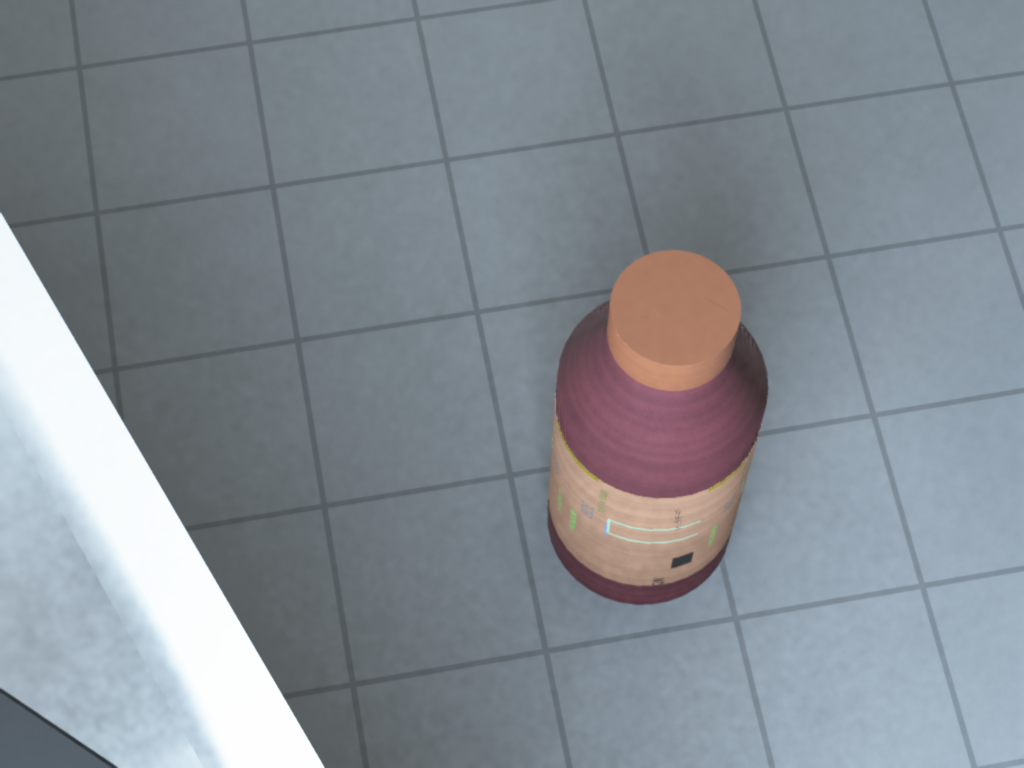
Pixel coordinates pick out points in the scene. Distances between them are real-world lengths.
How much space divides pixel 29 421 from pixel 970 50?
0.331m

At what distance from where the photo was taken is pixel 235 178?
65.6 centimetres

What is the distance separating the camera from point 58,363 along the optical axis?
0.438 metres

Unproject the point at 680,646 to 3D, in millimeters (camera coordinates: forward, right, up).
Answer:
(592, 46, -72)

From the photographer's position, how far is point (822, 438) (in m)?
0.620

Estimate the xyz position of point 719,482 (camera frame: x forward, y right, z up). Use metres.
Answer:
(0.532, 0.051, -0.024)

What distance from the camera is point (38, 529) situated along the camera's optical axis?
1.973 feet

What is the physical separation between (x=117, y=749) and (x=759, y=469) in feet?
0.635

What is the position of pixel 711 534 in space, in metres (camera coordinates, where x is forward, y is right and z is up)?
(0.565, 0.052, -0.039)

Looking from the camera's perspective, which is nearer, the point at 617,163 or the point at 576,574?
the point at 576,574

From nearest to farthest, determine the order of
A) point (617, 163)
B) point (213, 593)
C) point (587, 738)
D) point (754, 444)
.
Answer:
point (213, 593), point (754, 444), point (587, 738), point (617, 163)

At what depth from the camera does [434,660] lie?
1.933 ft

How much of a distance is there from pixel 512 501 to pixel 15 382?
18.0 centimetres

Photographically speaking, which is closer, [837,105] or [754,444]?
[754,444]

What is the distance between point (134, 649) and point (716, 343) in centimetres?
19.4

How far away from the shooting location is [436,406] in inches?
24.52

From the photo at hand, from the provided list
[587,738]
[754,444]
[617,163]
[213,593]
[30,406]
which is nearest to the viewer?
[213,593]

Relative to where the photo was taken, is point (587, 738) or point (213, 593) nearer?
point (213, 593)

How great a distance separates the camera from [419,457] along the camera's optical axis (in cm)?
61.6

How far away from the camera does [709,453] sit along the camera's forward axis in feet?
1.697

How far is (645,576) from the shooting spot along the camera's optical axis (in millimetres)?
577

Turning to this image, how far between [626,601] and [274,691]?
203 millimetres

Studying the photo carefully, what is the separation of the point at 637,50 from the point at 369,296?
4.71 inches
